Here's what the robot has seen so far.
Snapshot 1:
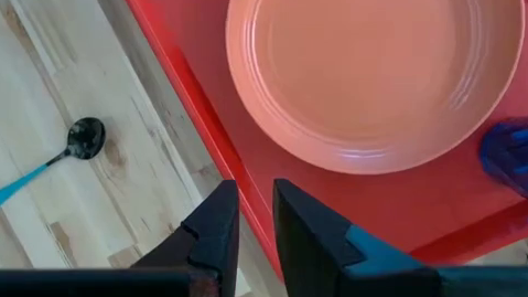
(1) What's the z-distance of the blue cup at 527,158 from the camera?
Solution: about 0.275 m
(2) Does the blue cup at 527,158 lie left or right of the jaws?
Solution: right
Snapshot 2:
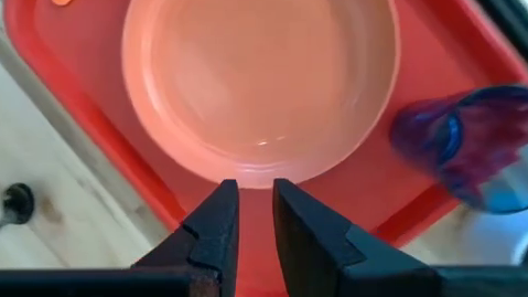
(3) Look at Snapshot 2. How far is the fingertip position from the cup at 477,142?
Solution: about 0.314 m
